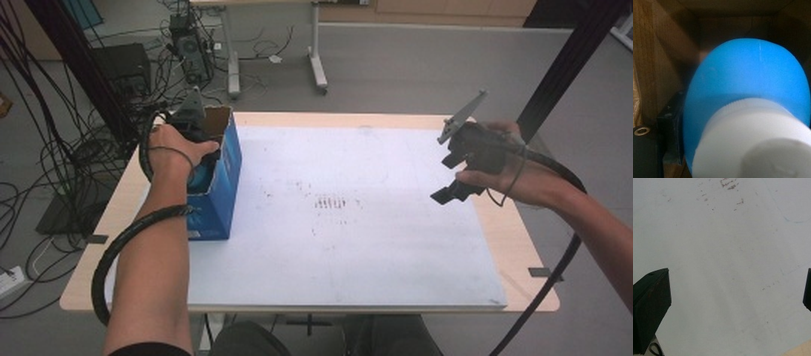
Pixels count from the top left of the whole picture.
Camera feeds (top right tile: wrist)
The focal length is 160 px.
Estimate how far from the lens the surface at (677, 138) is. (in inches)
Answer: About 3.1 inches.
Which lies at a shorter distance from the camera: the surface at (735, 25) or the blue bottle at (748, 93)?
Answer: The blue bottle at (748, 93).
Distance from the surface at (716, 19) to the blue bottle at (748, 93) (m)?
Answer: About 0.168 meters.
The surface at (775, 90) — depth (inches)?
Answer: About 3.0 inches.
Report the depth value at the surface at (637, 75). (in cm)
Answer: About 7.1 centimeters.
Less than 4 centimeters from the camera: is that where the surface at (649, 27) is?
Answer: No.
